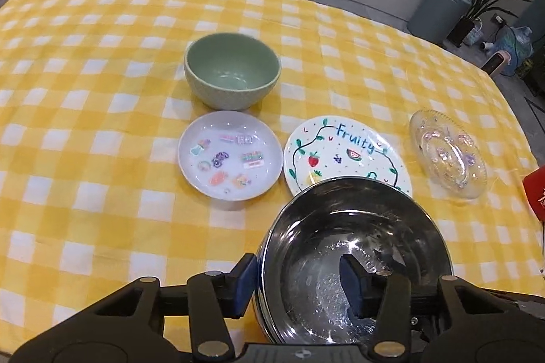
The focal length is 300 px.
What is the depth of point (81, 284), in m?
0.176
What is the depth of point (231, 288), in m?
0.101
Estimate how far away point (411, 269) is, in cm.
17.6
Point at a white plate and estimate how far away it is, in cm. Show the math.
Position in the image: (230, 156)
Edge pixels: (177, 155), (282, 155)
Apparent span = 282 - 177 = 105 px
Actual span: about 9.6 cm
Distance from the camera = focal length * actual span / apparent span = 300 * 9.6 / 105 = 27.4 cm
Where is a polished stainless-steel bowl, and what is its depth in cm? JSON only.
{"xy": [362, 218], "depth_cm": 18.5}
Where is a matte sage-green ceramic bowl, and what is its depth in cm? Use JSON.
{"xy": [232, 71], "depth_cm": 30.4}
